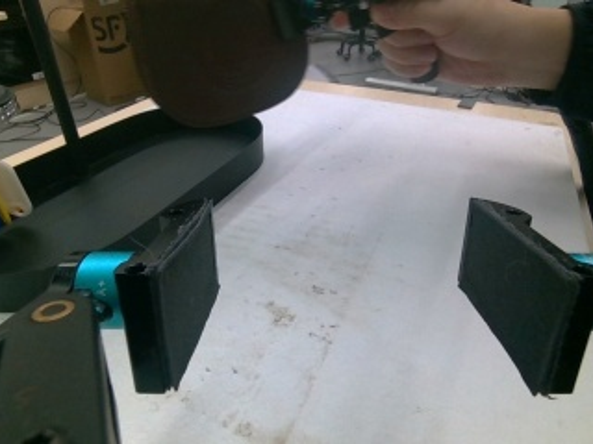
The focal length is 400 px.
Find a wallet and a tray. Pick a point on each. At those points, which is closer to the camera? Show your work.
Wallet: at (208, 56), depth ≈ 23.9 cm
Tray: at (97, 213), depth ≈ 32.5 cm
Compare the depths: 23.9 < 32.5
Closer: wallet
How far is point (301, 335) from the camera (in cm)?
22.6
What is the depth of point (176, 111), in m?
0.25
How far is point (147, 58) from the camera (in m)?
0.23
